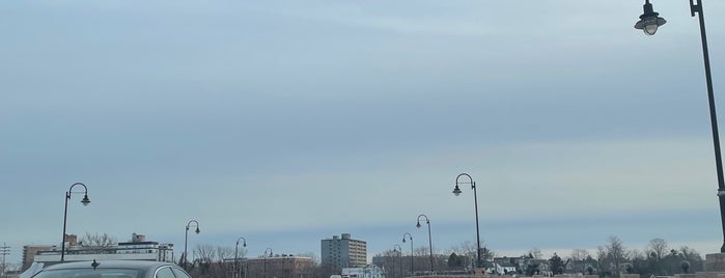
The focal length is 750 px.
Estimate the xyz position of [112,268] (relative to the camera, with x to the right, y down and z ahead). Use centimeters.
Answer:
(-298, 154, 890)

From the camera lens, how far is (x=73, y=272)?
8.88m

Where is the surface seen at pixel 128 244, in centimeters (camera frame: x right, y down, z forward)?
(-2445, 1098, 7781)

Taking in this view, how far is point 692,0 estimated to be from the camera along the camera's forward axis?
1392cm

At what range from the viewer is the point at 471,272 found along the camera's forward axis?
5388 centimetres

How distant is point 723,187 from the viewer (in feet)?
42.1

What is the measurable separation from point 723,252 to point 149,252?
1880 inches

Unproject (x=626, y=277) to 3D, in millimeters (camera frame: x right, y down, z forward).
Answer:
(10217, 5349, 28812)

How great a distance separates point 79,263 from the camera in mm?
9336

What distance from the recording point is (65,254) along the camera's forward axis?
56656 millimetres

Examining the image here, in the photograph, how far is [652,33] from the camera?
1316 centimetres

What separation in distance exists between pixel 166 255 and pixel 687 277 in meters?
63.7

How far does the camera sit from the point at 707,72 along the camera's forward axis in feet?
44.2

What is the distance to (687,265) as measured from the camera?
2536 cm

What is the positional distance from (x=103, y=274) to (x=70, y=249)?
229 ft
